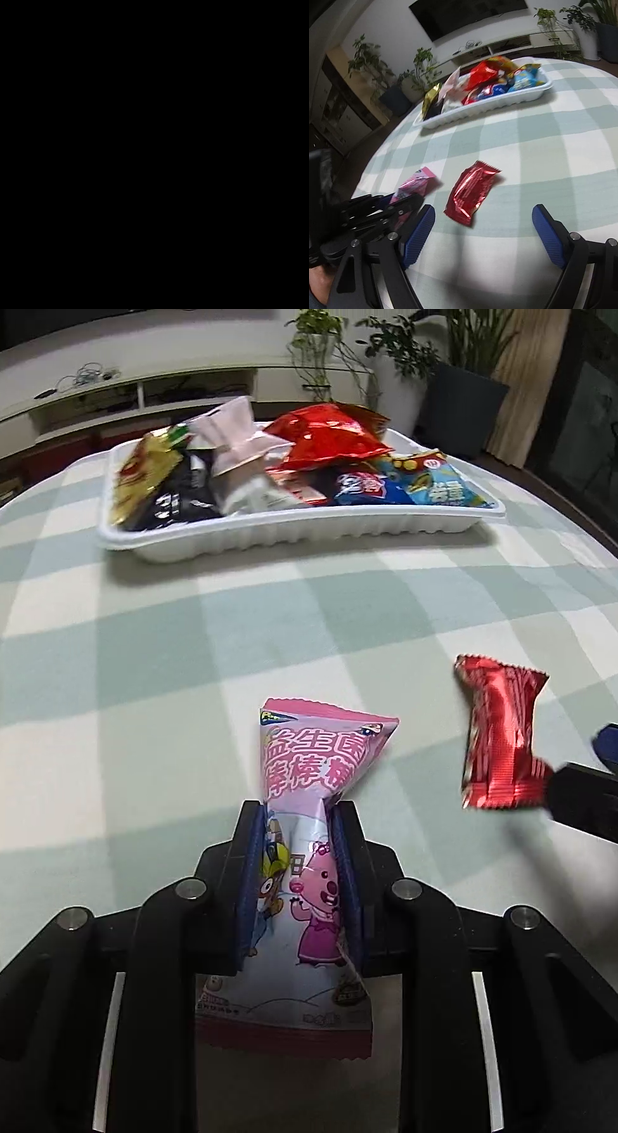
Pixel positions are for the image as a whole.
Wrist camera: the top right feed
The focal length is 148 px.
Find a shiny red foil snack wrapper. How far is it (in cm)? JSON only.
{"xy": [474, 192], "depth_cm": 14.5}
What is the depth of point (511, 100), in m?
0.205
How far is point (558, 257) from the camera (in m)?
0.063
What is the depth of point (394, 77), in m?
1.650
